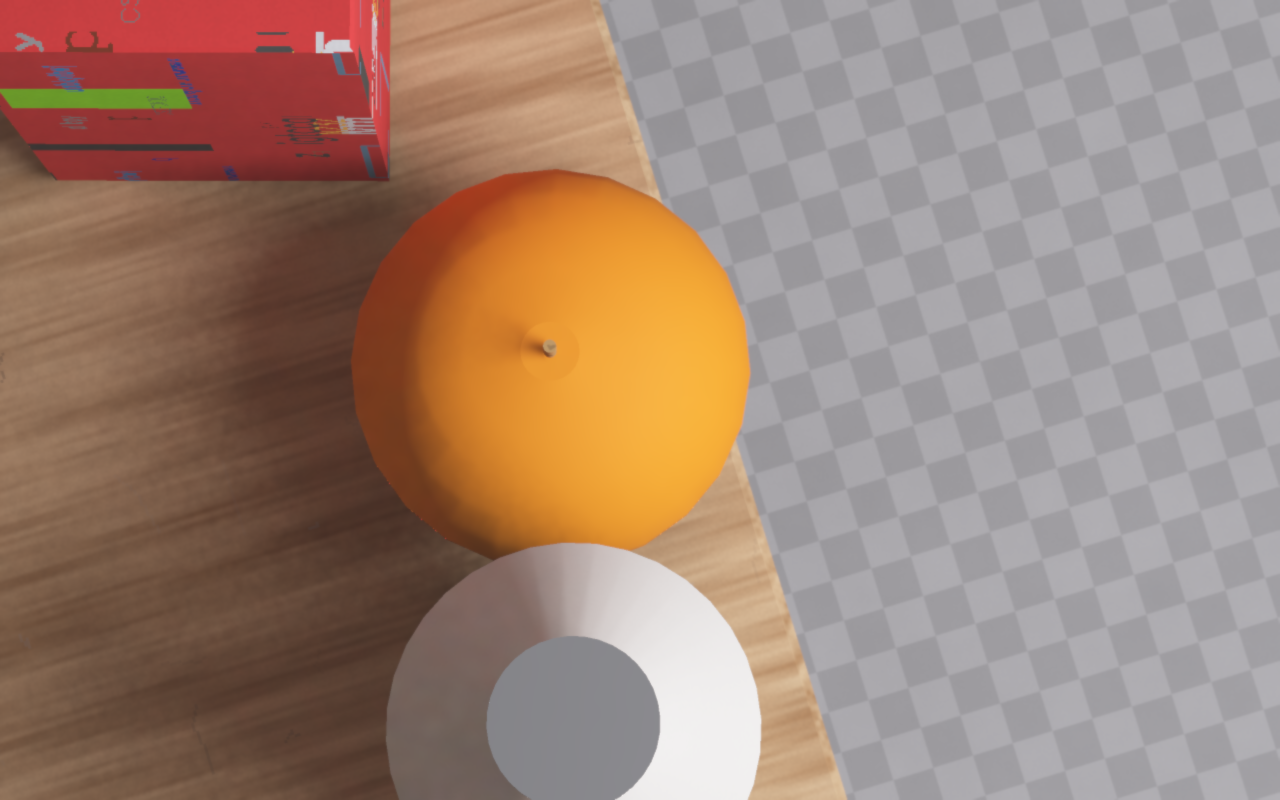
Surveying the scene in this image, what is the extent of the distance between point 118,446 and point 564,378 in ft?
0.386

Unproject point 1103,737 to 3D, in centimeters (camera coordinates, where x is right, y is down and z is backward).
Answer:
(16.9, 12.3, -184.4)

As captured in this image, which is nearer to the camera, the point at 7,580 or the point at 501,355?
the point at 501,355

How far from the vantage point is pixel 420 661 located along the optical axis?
917 mm

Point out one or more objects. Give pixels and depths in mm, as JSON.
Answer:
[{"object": "bottle", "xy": [573, 686], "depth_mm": 872}]

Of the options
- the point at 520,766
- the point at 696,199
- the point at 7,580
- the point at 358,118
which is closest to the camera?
the point at 520,766

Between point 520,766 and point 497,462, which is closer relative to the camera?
point 520,766

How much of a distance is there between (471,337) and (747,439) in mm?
881

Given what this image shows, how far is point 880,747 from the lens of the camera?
184.3 centimetres

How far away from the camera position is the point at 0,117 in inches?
41.27

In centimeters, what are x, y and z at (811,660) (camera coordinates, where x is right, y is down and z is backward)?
(6.2, 9.5, -184.5)

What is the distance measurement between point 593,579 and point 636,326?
0.078 metres

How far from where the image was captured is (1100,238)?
6.104ft

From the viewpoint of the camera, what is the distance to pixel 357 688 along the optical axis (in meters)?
1.039

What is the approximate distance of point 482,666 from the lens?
0.900 meters

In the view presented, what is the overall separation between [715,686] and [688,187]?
3.140 feet

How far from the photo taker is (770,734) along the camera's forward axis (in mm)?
1039

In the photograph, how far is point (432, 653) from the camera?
91.5 centimetres
